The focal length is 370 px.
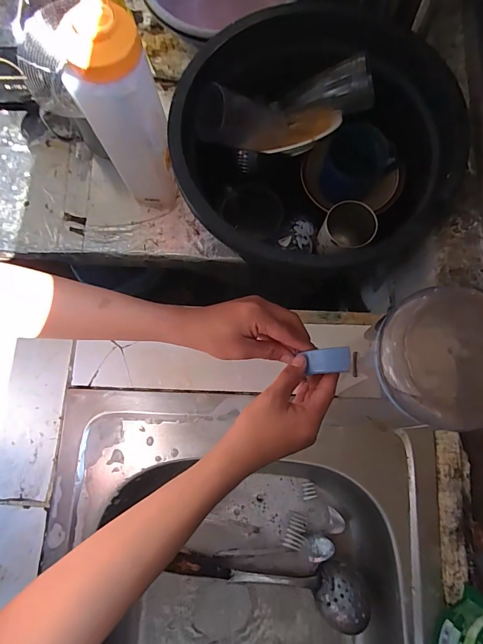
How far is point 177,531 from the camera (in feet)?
1.005

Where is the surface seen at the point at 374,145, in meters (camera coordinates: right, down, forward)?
(0.233, -0.305, 0.649)

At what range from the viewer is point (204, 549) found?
51.7 centimetres

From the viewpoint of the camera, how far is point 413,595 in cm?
40.0

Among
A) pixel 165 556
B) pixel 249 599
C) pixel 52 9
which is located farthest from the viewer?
pixel 52 9

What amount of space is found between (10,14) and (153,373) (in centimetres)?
63.4

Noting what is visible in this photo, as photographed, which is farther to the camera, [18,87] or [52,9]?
[18,87]

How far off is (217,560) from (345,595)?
0.183 metres

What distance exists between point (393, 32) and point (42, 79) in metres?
0.594

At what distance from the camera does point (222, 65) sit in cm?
59.5

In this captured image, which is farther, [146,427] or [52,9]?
[52,9]

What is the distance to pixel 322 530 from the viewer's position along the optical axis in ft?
1.656

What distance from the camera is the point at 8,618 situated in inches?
10.65

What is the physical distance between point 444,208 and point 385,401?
0.899 feet

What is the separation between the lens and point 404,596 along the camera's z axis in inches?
15.79

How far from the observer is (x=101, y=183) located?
76.3 cm

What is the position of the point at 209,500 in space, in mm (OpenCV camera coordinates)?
(-28, 158, 317)

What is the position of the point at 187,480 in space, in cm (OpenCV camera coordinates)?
(-4.8, 14.2, 32.4)

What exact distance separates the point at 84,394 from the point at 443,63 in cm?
72.0

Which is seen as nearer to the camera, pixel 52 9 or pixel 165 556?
pixel 165 556

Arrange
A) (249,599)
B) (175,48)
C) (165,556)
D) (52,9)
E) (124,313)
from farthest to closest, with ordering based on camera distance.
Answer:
(175,48) > (52,9) > (249,599) > (124,313) > (165,556)

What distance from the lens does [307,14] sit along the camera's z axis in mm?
589

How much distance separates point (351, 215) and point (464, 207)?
0.171 m
